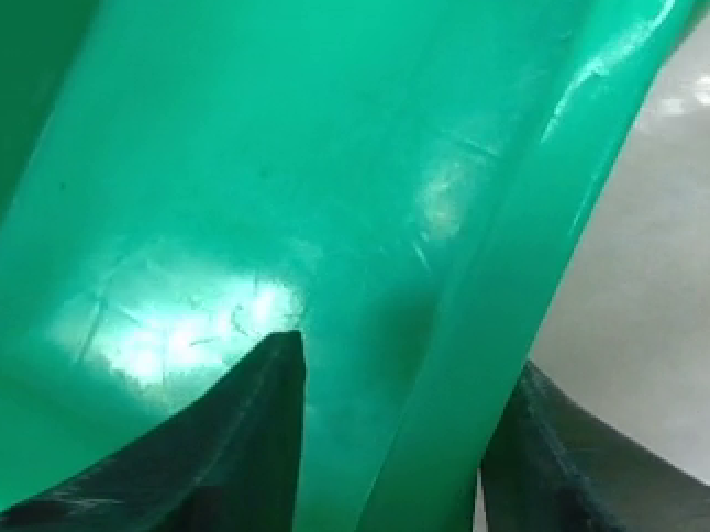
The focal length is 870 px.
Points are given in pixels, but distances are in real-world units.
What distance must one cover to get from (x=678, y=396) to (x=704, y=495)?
0.099m

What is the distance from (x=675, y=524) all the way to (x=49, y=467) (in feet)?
0.442

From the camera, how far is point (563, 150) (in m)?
0.105

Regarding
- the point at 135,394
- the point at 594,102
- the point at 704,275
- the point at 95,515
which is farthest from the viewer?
the point at 135,394

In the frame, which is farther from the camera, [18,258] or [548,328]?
[18,258]

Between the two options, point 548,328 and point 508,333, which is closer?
point 508,333

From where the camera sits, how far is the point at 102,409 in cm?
19.4

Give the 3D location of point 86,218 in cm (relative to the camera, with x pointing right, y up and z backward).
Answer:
(-6.0, 1.1, -19.8)

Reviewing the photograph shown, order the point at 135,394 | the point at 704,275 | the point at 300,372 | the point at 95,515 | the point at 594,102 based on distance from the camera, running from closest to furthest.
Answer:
the point at 95,515 < the point at 594,102 < the point at 300,372 < the point at 704,275 < the point at 135,394

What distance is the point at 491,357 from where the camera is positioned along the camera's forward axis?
0.110 metres

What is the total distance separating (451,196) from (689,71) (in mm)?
54

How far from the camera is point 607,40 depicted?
103mm

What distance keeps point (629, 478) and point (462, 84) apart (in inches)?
4.47

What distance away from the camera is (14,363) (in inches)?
7.82

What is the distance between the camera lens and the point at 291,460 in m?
0.129

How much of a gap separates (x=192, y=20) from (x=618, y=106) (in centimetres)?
11.8

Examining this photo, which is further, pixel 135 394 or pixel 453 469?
pixel 135 394

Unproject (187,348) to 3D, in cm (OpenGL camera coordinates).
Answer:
(-3.6, -1.8, -19.1)

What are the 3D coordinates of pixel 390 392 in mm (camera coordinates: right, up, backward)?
(8, -26, -182)

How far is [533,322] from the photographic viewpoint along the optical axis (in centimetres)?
10.8

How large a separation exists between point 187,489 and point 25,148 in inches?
5.46

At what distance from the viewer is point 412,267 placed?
0.596ft

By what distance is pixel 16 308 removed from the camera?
20.0 cm
